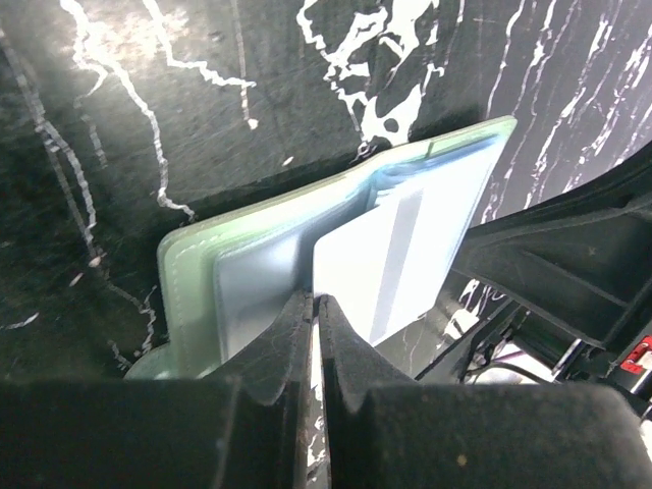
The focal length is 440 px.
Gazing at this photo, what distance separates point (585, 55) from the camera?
22.8cm

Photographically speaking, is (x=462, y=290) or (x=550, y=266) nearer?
(x=550, y=266)

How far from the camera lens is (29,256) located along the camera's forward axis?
0.085 m

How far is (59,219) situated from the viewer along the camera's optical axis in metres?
0.086

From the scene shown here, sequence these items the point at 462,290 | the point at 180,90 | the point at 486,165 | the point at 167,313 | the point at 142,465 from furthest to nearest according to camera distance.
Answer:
the point at 462,290
the point at 486,165
the point at 167,313
the point at 180,90
the point at 142,465

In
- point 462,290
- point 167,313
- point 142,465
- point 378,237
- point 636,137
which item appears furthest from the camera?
point 636,137

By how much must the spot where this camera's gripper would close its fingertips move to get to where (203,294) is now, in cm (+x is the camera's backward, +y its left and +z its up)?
(3.2, 2.9, 0.6)

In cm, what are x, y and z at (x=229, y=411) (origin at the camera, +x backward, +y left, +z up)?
(-3.4, 0.8, -1.3)

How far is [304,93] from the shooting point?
4.41 inches

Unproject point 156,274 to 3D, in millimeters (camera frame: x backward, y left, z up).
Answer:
(-110, 43, -8)

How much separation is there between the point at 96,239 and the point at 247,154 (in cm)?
4.0

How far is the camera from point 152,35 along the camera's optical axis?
0.079 metres

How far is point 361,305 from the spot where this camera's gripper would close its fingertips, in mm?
31

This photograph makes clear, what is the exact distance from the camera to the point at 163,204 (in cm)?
10.0

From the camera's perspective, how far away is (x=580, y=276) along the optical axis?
0.193m

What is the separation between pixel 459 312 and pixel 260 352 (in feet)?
0.872

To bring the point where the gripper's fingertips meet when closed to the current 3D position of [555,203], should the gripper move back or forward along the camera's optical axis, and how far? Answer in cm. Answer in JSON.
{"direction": "forward", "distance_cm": 4.7}

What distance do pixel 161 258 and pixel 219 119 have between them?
0.035m

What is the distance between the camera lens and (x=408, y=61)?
13.3 cm

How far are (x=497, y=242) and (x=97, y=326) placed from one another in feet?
0.561

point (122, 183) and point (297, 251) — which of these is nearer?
point (122, 183)

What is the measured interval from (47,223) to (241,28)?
5.5 centimetres

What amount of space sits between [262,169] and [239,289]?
0.035 metres

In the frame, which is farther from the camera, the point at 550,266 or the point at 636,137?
the point at 636,137

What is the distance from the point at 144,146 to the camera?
0.090 meters

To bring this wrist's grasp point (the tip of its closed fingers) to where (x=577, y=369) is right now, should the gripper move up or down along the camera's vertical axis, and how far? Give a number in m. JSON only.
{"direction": "down", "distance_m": 0.102}

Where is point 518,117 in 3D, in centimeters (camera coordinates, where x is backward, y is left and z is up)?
(-21.1, -9.2, 6.1)
